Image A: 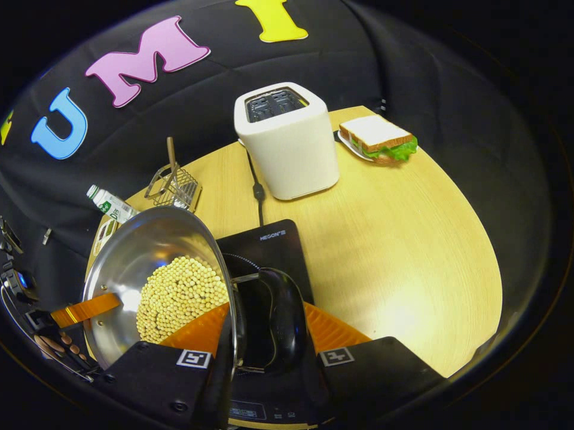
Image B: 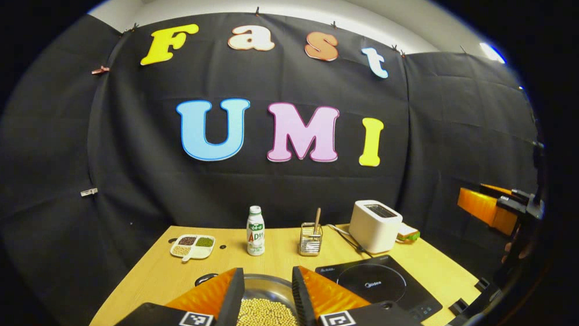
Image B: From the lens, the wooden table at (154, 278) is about 0.340 meters away.
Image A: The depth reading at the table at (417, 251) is 0.215 meters.
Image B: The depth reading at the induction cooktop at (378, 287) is 0.335 meters.
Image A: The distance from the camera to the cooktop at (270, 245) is 0.236 meters.
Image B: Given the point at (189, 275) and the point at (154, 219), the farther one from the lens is the point at (154, 219).
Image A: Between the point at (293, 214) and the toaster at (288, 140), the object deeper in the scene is the point at (293, 214).
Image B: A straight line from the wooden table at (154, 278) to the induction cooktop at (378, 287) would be 0.640 meters long.
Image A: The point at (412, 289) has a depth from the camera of 0.188 meters.
